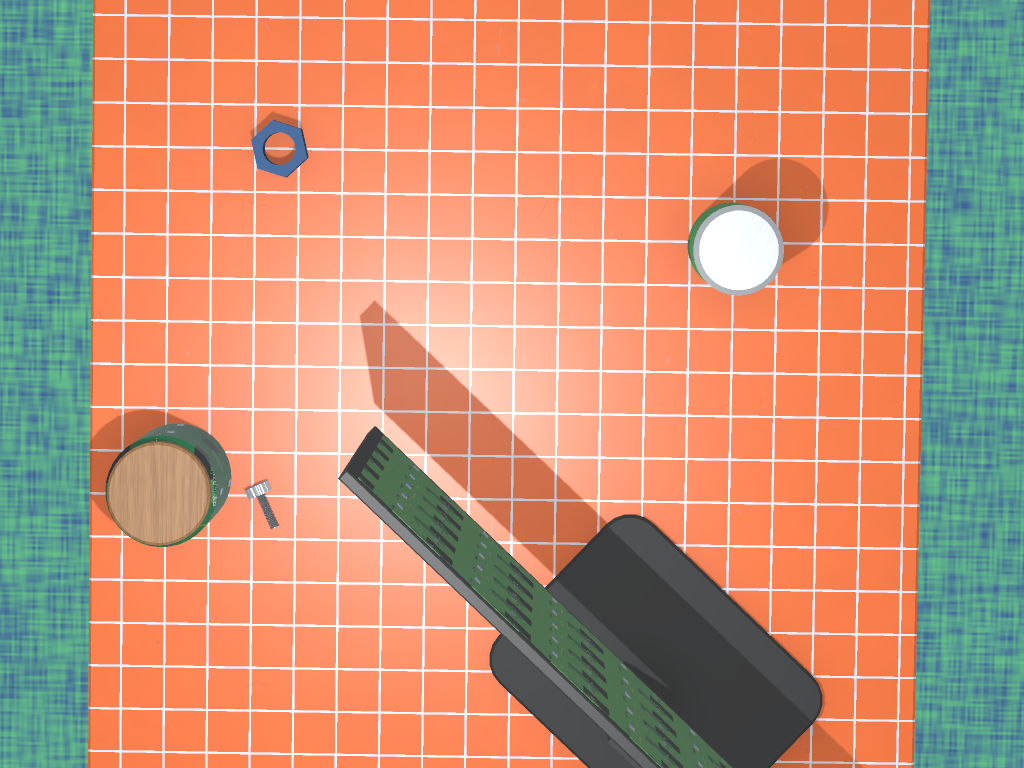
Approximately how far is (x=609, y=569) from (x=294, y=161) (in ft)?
1.29

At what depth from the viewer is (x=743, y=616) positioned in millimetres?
2766

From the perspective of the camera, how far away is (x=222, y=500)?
271.7 cm

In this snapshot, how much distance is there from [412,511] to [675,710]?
0.47m

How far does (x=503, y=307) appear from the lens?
2763 millimetres

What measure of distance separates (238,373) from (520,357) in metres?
0.22

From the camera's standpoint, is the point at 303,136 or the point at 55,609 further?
the point at 55,609

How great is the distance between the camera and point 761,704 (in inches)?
109.07

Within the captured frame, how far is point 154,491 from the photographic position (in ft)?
8.63

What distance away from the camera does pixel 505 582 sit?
8.050 feet

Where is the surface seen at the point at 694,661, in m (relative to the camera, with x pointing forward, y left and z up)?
(2.769, -0.140, -0.212)

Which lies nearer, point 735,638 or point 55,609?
point 735,638

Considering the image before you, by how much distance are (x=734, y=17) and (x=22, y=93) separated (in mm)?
1126

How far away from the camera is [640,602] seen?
2766 mm

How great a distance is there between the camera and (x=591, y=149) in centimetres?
275.4

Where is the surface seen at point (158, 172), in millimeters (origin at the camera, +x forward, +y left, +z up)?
(2759, 269, 161)
